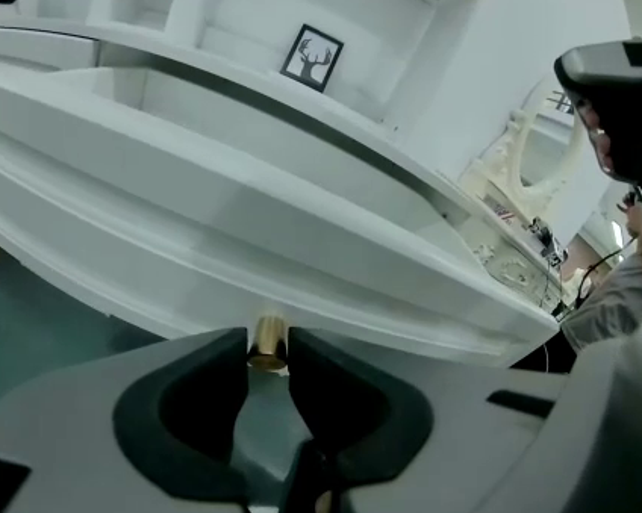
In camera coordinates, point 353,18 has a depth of 53.8 centimeters.
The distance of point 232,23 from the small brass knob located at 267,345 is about 92.5 centimeters.
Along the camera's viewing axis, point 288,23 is 52.0 centimeters out.
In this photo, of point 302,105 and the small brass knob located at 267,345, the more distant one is point 302,105.
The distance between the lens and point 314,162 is 36.7 centimeters.
